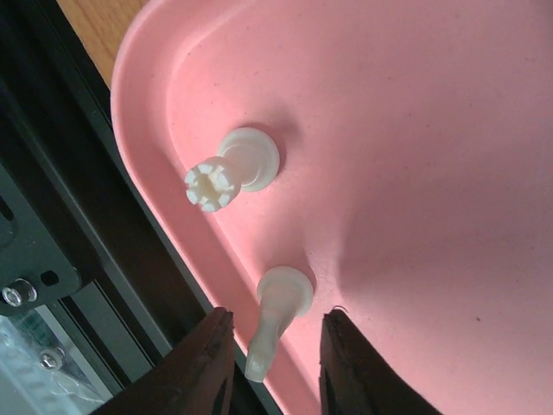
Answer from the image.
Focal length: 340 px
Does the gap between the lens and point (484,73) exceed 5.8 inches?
No

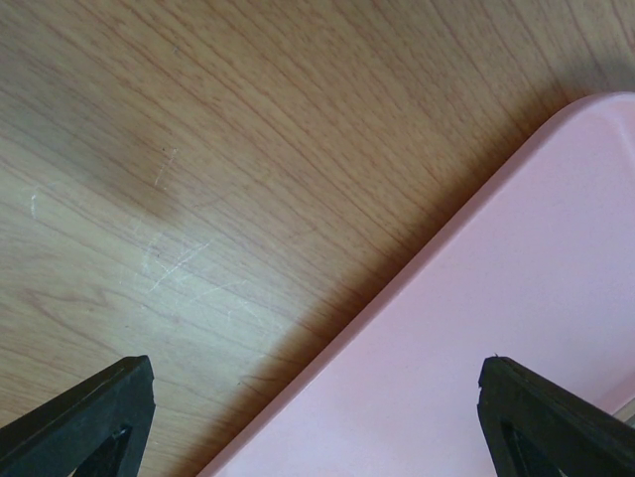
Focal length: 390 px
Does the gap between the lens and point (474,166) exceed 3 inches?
Yes

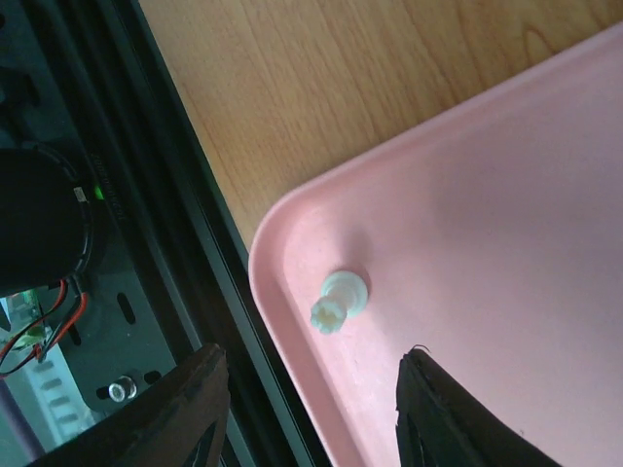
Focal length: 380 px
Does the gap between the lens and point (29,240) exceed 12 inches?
No

